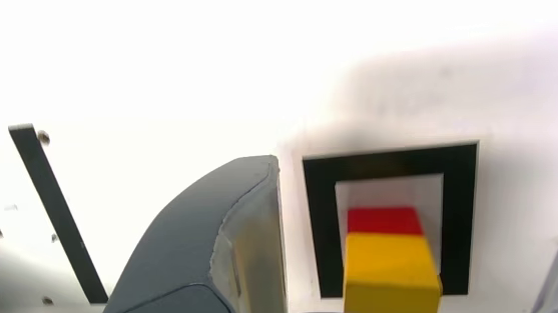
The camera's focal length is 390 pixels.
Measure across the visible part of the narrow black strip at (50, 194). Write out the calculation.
Real span: about 14.7 cm
Opposite edges: (19, 126), (101, 302)
Span in pixels = sqrt((101 - 19)^2 + (302 - 126)^2) = 194 px
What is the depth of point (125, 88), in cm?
23.2
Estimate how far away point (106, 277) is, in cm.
30.1
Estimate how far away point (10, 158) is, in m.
0.267
